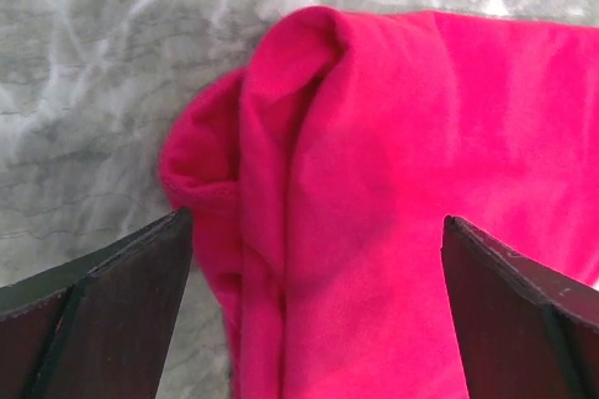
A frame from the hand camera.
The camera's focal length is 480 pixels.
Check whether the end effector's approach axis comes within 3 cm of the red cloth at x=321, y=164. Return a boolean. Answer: True
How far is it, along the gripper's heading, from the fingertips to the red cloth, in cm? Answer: 1.5 cm
